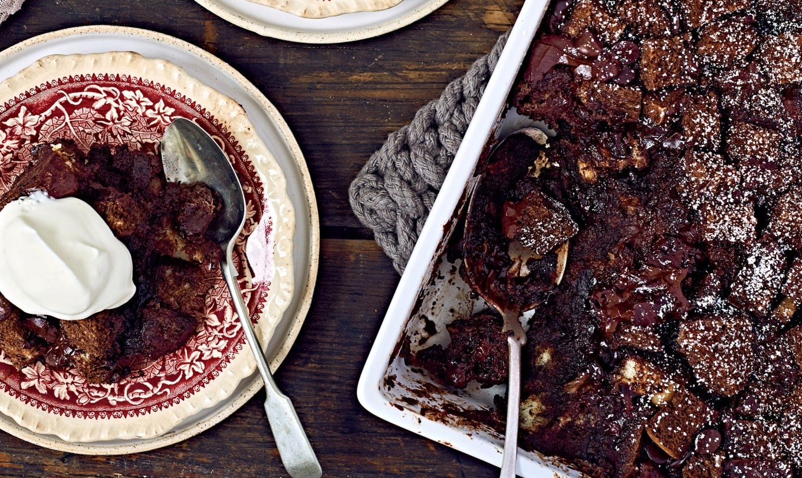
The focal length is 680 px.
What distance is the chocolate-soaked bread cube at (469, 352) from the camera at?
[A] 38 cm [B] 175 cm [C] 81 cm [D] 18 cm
[A] 38 cm
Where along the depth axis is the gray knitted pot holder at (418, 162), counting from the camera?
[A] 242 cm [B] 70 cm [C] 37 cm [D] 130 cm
[C] 37 cm
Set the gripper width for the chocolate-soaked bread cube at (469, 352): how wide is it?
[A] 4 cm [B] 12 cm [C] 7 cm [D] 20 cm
[A] 4 cm
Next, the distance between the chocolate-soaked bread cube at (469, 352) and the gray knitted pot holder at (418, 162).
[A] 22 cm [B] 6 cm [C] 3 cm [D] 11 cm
[D] 11 cm
